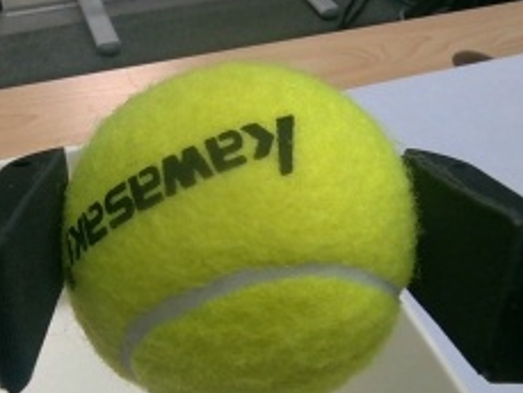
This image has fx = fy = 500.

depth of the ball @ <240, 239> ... 78 mm
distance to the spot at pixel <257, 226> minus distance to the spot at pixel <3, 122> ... -278 mm
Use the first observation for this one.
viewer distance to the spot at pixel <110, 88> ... 400 mm
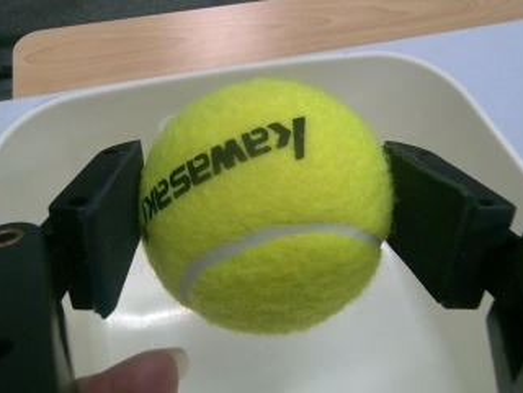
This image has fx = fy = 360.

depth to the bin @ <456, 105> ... 163 mm
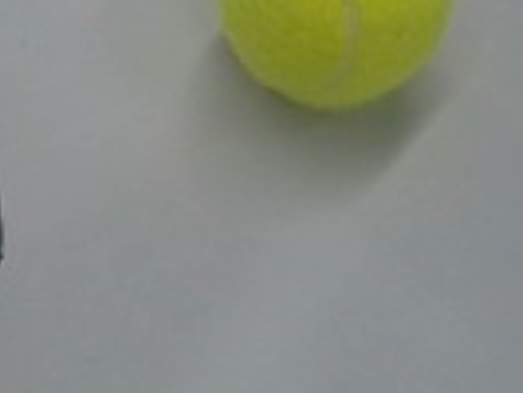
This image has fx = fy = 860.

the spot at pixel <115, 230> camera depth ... 233 mm
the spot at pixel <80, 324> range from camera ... 219 mm
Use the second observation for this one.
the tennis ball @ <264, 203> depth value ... 79 mm
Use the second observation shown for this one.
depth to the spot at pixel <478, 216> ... 78 mm
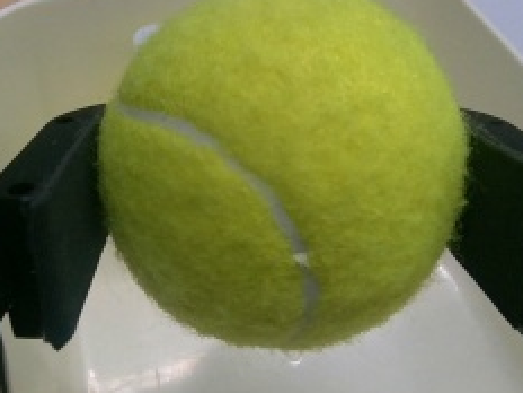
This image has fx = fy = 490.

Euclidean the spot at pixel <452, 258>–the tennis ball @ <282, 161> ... 190 mm
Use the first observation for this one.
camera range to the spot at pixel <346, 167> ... 86 mm
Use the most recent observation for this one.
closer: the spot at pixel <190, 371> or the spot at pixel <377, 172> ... The spot at pixel <377, 172>
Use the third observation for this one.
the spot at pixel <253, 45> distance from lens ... 232 mm
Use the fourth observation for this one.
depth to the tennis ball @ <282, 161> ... 75 mm
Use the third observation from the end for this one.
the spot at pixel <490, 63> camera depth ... 315 mm
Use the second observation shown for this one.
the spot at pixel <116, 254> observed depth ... 85 mm
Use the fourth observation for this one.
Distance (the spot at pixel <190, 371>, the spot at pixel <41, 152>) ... 145 mm
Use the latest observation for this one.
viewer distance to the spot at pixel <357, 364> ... 214 mm
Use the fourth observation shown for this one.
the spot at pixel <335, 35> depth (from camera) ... 79 mm
